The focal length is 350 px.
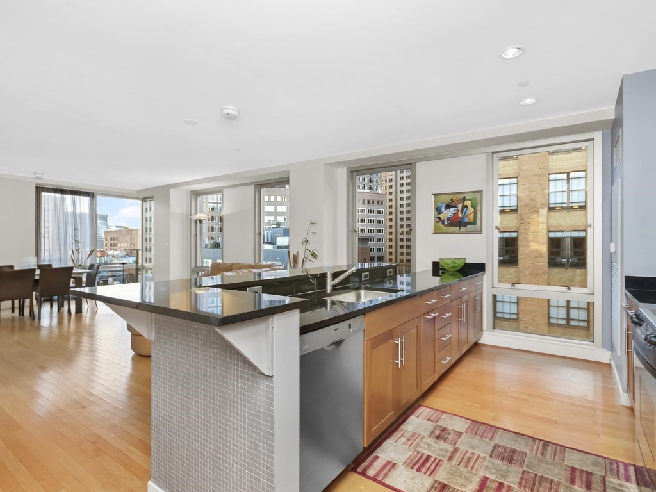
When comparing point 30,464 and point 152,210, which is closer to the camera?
point 30,464

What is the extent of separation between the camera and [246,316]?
45.3 inches

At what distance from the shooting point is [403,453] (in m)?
2.11

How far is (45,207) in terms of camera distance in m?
7.62

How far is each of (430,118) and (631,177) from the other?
182 cm

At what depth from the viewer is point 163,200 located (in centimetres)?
810

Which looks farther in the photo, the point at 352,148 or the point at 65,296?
the point at 65,296

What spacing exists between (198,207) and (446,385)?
22.5 feet

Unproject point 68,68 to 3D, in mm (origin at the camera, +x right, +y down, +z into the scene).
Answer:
(-1993, -1364, 2676)

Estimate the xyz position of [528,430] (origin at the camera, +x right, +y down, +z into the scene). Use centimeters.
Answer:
(137, 126, 238)

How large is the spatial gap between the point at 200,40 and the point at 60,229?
25.2 ft

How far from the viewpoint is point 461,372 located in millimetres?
3477

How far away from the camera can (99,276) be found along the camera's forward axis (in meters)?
8.51

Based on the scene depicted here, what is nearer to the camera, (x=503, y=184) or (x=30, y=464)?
(x=30, y=464)

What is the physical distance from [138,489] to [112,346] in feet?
9.80

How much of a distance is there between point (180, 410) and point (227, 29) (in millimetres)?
2177

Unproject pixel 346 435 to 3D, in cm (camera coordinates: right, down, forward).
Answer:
(9, 97, 178)

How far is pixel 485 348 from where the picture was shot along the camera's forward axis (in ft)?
14.3

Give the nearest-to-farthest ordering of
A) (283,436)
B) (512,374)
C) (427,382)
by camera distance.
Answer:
(283,436), (427,382), (512,374)

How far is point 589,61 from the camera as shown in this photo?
252cm

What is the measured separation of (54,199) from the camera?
7.75 m

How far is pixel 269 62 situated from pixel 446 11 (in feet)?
4.14

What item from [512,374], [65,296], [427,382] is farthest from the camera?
[65,296]
